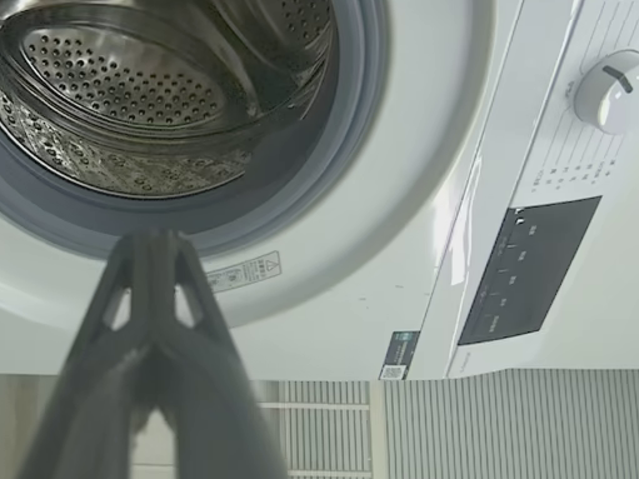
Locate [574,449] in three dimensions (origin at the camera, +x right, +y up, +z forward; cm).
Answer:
(58.6, -49.6, 165.2)

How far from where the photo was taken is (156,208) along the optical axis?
53.2 centimetres

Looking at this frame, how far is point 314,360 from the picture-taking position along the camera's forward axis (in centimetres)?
60.6

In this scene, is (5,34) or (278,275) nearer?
(278,275)

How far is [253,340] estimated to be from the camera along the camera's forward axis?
57.6cm

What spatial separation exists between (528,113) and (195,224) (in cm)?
26.5

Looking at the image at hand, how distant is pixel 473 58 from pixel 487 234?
0.16 m

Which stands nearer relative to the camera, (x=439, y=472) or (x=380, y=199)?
(x=380, y=199)

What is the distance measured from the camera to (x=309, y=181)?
19.86 inches

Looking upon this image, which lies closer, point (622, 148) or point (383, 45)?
point (383, 45)

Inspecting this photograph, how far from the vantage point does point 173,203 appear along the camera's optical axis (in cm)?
53.4

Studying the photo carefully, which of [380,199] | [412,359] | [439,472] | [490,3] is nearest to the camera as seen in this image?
[490,3]

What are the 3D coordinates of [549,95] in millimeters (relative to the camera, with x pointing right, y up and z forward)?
(158, 102, 480)

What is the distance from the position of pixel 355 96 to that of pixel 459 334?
0.27m

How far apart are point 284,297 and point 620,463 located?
1.39 m

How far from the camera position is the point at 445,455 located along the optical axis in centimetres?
166.4

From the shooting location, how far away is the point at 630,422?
165.5 centimetres

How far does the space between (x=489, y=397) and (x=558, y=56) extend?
133.7 cm

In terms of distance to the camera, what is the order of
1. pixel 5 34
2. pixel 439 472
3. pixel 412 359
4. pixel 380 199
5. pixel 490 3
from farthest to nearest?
1. pixel 439 472
2. pixel 5 34
3. pixel 412 359
4. pixel 380 199
5. pixel 490 3

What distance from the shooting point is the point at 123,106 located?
808 mm

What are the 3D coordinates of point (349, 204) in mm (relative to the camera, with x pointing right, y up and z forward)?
(22, 29, 522)

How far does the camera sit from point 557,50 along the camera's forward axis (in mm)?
459

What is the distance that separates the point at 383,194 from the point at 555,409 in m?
1.32
